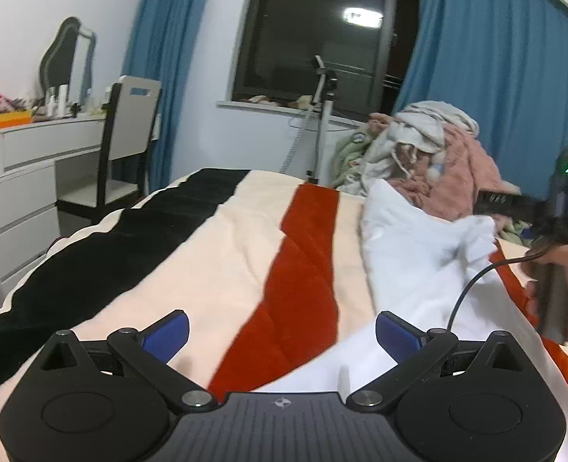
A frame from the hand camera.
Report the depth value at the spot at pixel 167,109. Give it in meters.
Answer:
1.549 m
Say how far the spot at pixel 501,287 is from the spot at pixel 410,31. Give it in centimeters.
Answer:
177.2 cm
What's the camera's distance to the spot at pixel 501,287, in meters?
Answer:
0.341 m
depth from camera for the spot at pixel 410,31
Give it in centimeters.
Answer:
139.1 cm
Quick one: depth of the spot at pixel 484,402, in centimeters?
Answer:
4.7 cm
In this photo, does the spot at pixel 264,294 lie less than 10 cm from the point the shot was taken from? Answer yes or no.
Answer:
No
